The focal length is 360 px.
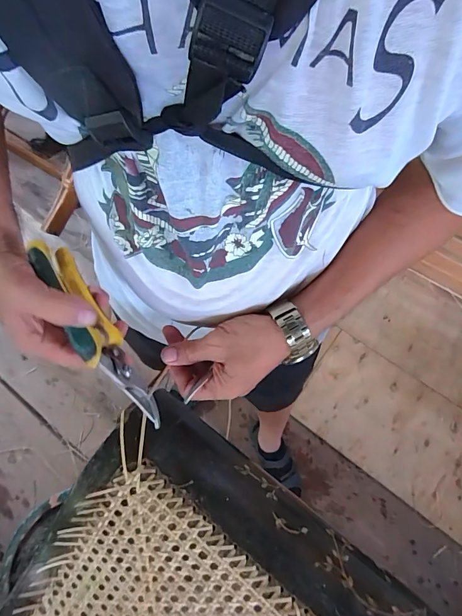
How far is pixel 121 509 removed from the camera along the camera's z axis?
0.355 m

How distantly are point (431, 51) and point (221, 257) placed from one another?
0.618 ft

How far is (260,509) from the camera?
13.99 inches

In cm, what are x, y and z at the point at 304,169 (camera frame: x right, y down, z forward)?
(4.4, -8.1, 21.5)

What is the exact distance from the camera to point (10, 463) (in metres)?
1.132

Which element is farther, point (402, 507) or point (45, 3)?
point (402, 507)

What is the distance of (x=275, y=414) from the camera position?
0.997 metres

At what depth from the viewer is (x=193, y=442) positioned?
388mm

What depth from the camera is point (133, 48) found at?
0.534ft

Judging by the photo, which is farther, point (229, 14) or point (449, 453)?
point (449, 453)

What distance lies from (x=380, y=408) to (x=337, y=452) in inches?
8.56

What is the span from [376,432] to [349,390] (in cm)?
15.5

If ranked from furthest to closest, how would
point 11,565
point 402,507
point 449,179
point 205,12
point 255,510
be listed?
point 402,507
point 11,565
point 255,510
point 449,179
point 205,12

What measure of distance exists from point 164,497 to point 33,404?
3.471ft

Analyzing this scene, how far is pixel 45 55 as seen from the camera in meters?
0.170

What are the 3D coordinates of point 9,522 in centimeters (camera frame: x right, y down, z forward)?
(-64.4, 62.2, 105.8)

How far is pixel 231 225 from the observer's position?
0.283m

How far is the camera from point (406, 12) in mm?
145

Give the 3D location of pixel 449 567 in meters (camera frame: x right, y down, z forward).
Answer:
(0.633, 0.752, 1.058)

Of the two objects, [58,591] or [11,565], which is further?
[11,565]

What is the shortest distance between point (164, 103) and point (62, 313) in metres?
0.186

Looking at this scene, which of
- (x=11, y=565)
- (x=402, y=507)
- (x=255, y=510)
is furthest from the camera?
(x=402, y=507)

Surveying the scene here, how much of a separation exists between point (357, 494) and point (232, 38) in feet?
4.195
